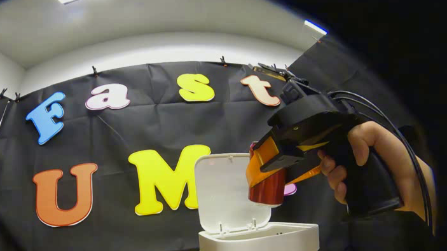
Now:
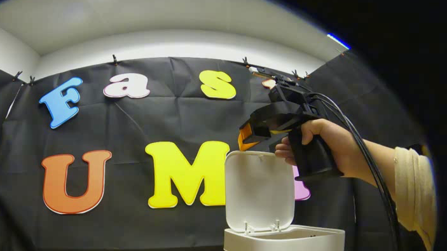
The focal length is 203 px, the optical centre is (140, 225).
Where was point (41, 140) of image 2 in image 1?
[30, 156]
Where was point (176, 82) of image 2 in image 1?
[155, 89]
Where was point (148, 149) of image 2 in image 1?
[131, 158]
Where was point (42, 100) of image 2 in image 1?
[29, 117]
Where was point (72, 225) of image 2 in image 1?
[65, 237]
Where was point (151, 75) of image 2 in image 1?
[130, 84]
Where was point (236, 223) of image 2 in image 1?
[211, 225]
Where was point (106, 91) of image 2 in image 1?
[88, 104]
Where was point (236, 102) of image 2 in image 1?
[215, 103]
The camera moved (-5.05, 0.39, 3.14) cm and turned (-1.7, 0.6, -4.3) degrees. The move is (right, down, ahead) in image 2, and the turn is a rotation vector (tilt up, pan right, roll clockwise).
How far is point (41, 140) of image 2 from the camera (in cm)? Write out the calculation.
Match in image 1: (30, 156)
Lens distortion: too large to triangulate
Estimated depth: about 70.9 cm
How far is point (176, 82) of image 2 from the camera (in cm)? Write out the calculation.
Match in image 1: (155, 89)
Lens distortion: too large to triangulate
Estimated depth: about 72.5 cm
